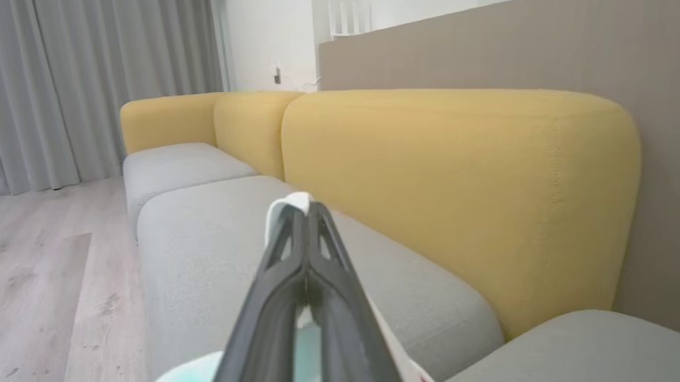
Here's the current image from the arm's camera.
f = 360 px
Is pixel (x=339, y=6) farther from the camera than pixel (x=1, y=216), or is it the other way around?
1: pixel (x=1, y=216) 2: pixel (x=339, y=6)
1
How much distance separates the camera from pixel (x=131, y=165)?
1: 1.0 m 2: 1.9 m 3: 0.5 m
2
Please determine whether pixel (x=542, y=263) is closer to the camera than pixel (x=409, y=182).
1: Yes 2: No
1
What distance separates pixel (x=131, y=165) from pixel (x=339, y=6)?
1: 1.4 m 2: 0.9 m
1
Quick sanity check: pixel (x=62, y=228) more than 3.5 m out from the camera?
1: Yes 2: No
2
camera to pixel (x=443, y=154) distance pls
1: 0.2 m 2: 0.8 m 3: 0.4 m 4: 0.1 m
2
If you stretched a string from pixel (x=1, y=216) straight to pixel (x=542, y=263), how long would it be?
1: 0.3 m 2: 3.0 m 3: 0.7 m 4: 1.4 m
2
